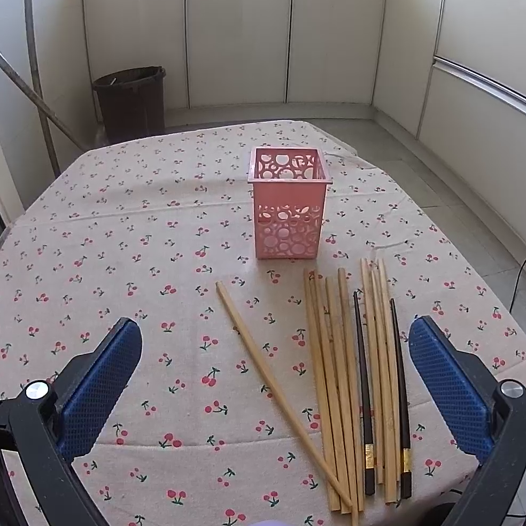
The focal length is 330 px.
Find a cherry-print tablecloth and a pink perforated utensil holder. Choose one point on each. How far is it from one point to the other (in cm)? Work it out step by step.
Cherry-print tablecloth: at (117, 255), depth: about 35.4 cm
Pink perforated utensil holder: at (289, 203), depth: about 31.5 cm
Offset in the image plane: about 20.6 cm
Depth offset = 35.4 - 31.5 = 3.9 cm
Distance = sqrt(offset in the image plane^2 + depth offset^2) = sqrt(20.6^2 + 3.9^2) = 21.0 cm
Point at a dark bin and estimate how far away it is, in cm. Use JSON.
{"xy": [130, 100], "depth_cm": 91.2}
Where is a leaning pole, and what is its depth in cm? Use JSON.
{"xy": [33, 57], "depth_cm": 49.3}
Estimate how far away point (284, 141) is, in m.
0.588
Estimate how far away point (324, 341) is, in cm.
27.7
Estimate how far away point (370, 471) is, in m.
0.184
